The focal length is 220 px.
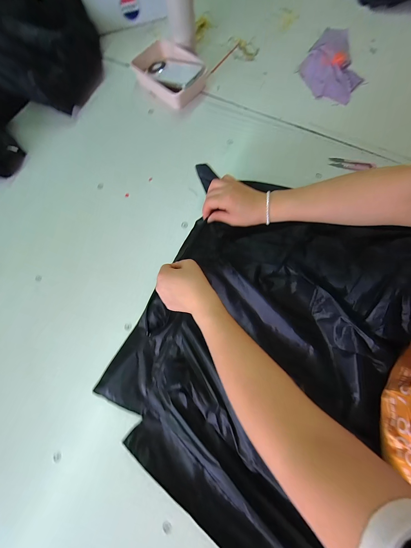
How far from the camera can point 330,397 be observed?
38.5 cm

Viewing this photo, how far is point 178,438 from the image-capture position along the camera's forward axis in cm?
37.5

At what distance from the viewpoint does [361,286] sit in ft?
1.278

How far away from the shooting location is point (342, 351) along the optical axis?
39.2cm

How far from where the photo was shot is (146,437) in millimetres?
373

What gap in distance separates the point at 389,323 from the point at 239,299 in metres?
0.271

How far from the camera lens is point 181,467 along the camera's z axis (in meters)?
0.365

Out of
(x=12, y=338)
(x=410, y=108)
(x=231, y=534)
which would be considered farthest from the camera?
(x=410, y=108)

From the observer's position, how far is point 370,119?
838 millimetres

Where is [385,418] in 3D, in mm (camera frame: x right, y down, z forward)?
(285, 229, 345)

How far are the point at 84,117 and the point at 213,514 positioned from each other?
0.891m

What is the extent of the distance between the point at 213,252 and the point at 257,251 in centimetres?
8.5

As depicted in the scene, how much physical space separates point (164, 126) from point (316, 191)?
1.423ft

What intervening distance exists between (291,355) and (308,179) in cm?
41.3

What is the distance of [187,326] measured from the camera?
0.403 m

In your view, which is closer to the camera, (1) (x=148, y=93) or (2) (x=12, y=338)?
(2) (x=12, y=338)

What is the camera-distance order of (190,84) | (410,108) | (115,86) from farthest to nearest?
(410,108) > (115,86) > (190,84)

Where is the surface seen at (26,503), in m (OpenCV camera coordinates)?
(-0.317, 0.407, 0.387)

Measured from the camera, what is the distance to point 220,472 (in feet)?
1.119

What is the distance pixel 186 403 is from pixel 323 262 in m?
0.358

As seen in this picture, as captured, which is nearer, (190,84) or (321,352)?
(321,352)

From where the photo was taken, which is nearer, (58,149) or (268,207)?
(268,207)

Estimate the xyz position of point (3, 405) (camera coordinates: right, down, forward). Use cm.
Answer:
(-39.4, 25.7, 42.6)
